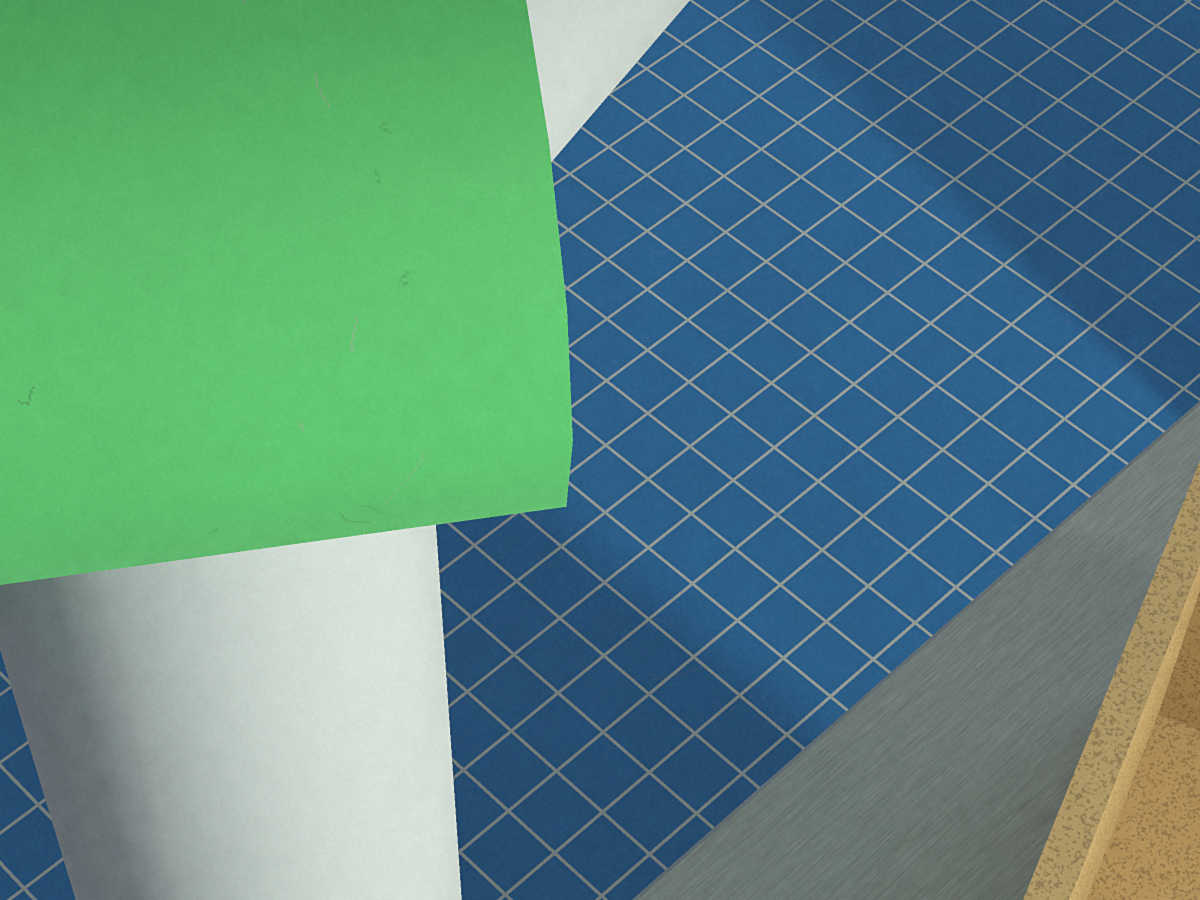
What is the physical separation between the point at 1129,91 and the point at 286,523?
1.783 m

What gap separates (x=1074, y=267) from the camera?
1903mm

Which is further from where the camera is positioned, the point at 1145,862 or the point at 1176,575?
the point at 1145,862

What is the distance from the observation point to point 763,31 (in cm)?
206.2

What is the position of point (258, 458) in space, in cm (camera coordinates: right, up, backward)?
(-4.2, -0.1, -31.2)

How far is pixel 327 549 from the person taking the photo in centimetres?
35.2

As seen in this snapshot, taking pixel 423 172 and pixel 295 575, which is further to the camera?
pixel 295 575

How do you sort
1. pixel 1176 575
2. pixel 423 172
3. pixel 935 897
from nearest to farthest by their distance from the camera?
1. pixel 423 172
2. pixel 1176 575
3. pixel 935 897

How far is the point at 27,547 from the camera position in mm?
320

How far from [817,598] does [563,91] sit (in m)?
1.319

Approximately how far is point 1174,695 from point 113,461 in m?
0.601

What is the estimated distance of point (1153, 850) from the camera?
0.828m

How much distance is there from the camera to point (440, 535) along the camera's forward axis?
5.712 ft

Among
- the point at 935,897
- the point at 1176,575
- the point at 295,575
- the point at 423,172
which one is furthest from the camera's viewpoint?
the point at 935,897

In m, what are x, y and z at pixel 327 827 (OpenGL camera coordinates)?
(-0.043, -0.060, -0.403)

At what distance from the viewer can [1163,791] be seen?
2.761 ft

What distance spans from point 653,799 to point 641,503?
0.237 meters

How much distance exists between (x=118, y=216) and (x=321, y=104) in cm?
2.7

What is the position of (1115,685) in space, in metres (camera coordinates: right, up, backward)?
(0.136, -0.062, -0.668)

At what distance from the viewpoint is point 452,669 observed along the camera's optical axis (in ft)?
5.488

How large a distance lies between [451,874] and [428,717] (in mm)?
61

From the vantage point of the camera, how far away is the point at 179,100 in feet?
0.979
